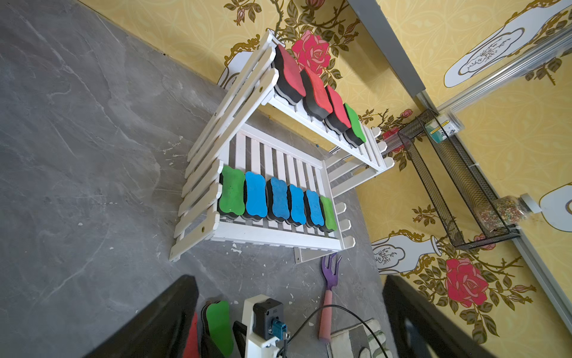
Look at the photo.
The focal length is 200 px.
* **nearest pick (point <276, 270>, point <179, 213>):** point <179, 213>
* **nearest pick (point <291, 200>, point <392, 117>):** point <291, 200>
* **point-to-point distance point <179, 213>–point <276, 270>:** 24.0 centimetres
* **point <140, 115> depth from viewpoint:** 40.3 centimetres
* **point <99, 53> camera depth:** 40.1 centimetres
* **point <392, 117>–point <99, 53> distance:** 91.5 centimetres
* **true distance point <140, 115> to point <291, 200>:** 34.3 centimetres
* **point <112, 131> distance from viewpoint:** 35.6 centimetres
